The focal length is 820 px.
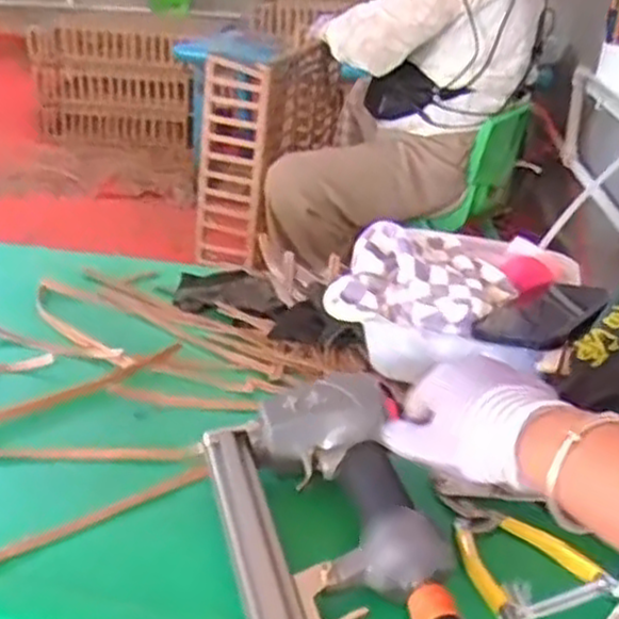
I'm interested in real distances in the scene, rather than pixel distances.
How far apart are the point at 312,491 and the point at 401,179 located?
1182 mm

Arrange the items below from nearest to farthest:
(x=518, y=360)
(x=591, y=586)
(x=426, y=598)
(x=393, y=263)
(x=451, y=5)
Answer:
1. (x=426, y=598)
2. (x=591, y=586)
3. (x=518, y=360)
4. (x=393, y=263)
5. (x=451, y=5)

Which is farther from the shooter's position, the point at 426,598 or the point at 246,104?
the point at 246,104

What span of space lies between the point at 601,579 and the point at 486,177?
1.490 m

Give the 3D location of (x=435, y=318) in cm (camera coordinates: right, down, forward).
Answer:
(11.0, 0.7, 71.3)

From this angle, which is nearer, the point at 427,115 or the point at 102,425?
the point at 102,425

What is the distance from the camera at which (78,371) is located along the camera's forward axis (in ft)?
2.549

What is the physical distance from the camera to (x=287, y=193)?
164.6 centimetres

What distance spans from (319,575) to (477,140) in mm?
1338

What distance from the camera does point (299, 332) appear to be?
0.834 m

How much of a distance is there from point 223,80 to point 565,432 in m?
1.332

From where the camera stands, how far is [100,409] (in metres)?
0.710

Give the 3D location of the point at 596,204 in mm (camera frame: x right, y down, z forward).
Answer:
(599, -221, 1704)

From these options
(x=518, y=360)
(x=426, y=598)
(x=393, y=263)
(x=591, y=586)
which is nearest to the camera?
(x=426, y=598)

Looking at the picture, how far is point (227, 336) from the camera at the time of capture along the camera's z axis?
0.857 m

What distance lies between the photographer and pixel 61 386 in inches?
29.84

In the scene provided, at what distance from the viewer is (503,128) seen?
68.60 inches

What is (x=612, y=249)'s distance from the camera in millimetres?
1658

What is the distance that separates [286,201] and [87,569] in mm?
1185

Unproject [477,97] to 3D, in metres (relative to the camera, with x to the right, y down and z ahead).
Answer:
(0.343, -0.432, 1.673)

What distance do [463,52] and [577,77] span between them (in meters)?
0.530

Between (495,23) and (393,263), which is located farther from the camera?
(495,23)

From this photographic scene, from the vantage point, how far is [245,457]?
0.609m
